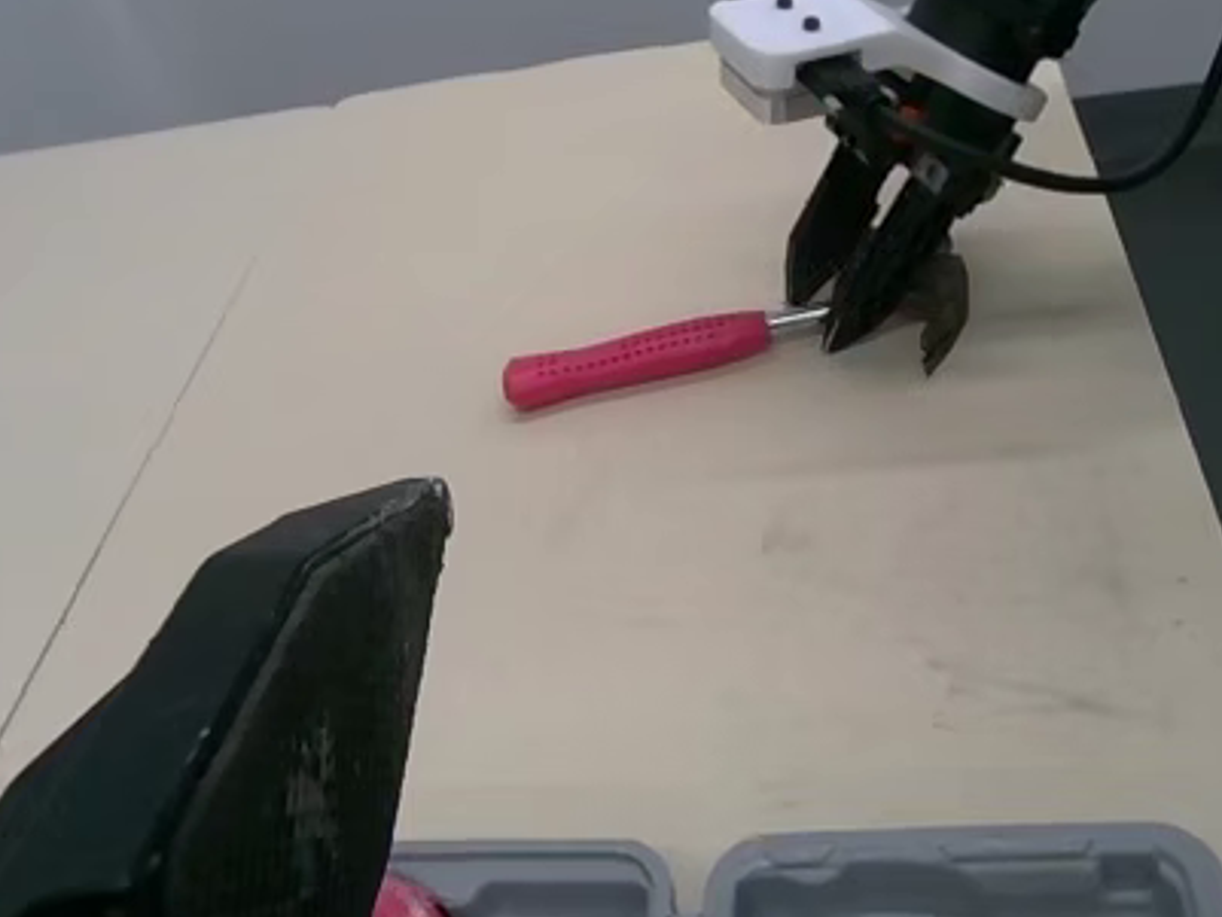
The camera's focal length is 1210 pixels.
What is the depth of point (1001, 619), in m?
0.35
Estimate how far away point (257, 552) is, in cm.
7.7
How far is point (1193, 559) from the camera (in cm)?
35.9
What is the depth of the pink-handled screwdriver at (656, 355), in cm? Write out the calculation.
True size ≈ 12.4 cm
Edges: (503, 389), (824, 318)
Size in the image = √((824 - 503)² + (389 - 318)²) = 329 px
Depth = focal length × true size / size in the image = 1210 × 12.4 / 329 = 45.6 cm
